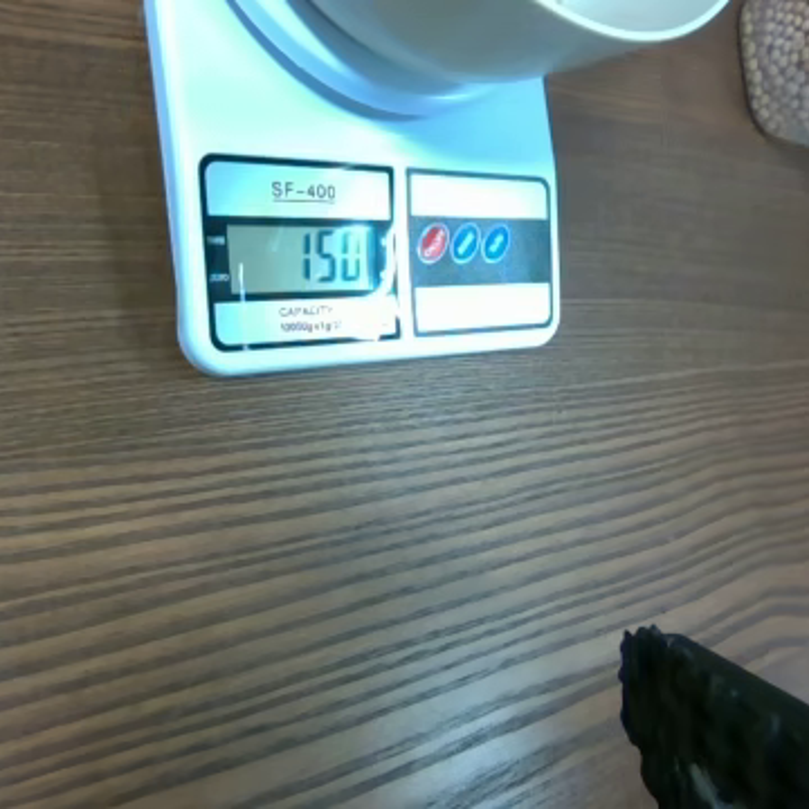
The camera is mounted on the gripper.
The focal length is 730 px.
### Estimate the distance between the fingertips and the scale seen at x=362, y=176. Measure in millimetres. Reply in plain English.
It's 172 mm.

